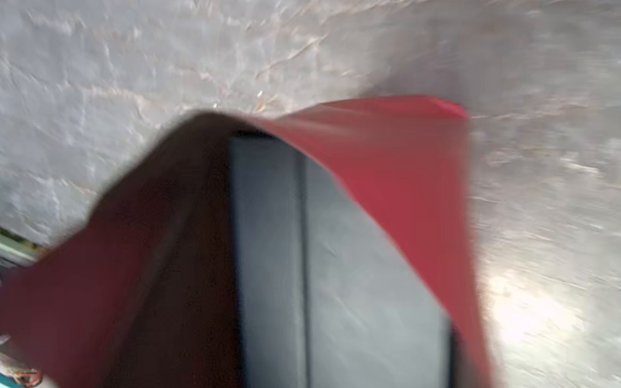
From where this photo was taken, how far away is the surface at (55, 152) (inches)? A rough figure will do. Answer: 15 inches.
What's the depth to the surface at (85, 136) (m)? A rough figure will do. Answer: 0.37 meters.
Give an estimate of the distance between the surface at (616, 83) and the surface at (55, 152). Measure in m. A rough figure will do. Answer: 0.38 meters.
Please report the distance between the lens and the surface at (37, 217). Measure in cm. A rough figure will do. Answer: 40 centimeters.
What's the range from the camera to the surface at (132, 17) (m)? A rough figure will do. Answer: 0.33 meters.
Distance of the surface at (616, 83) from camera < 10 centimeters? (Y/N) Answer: N.
